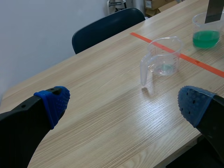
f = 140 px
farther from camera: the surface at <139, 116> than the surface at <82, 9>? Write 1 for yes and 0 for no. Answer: 0
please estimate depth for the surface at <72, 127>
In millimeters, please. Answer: 373
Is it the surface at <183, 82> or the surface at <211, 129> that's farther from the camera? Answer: surface at <183, 82>
